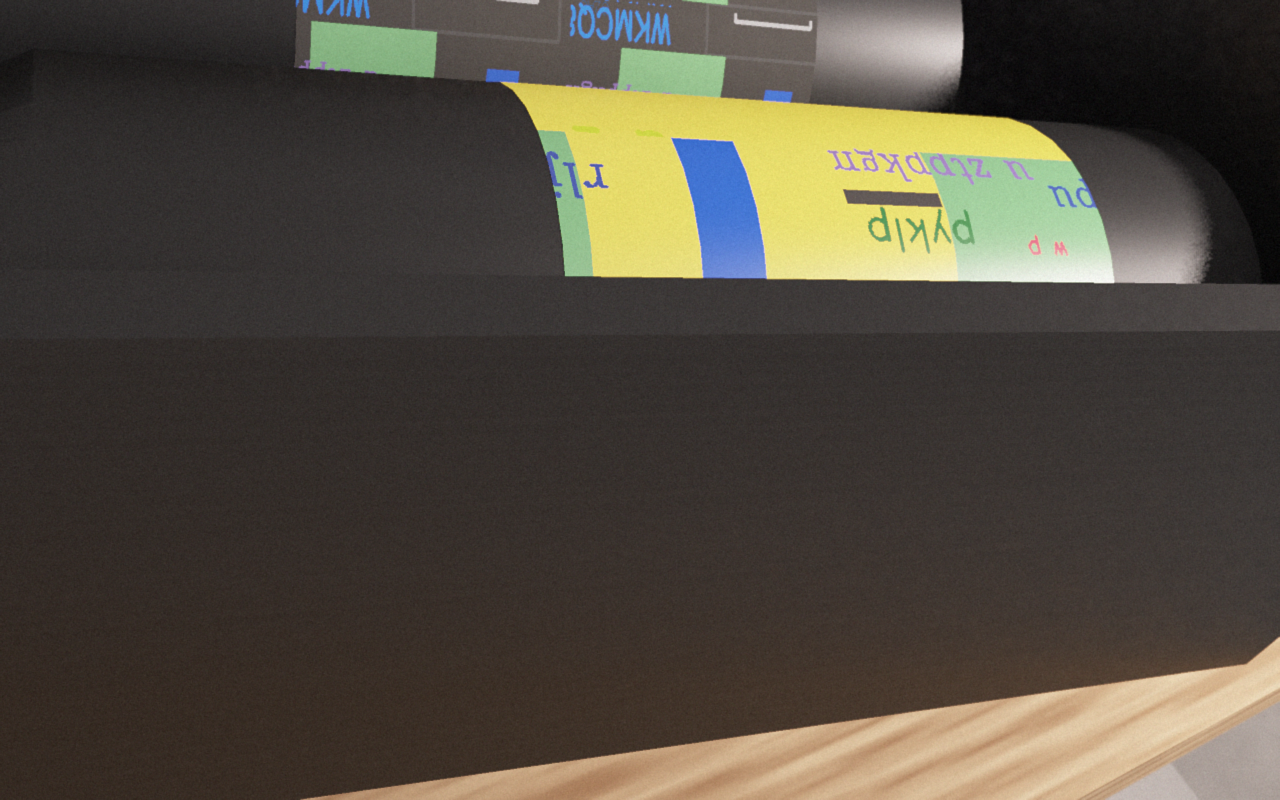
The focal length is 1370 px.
depth of pixel [961, 256]
No need to be exact.
about 25cm
Pixel [803, 580] — depth? No need to be exact.
about 23cm
At what distance from the camera does pixel [1, 599] appear? No need to be exact.
about 17cm
depth of pixel [1017, 315]
No need to be exact.
about 19cm
What is the depth value of pixel [723, 5]? No need to be exact.
about 30cm
What's the camera depth reading for pixel [190, 45]? No need to be exact.
about 25cm
Work out how far pixel [723, 5] is from pixel [961, 256]. No need to be exact.
about 8cm
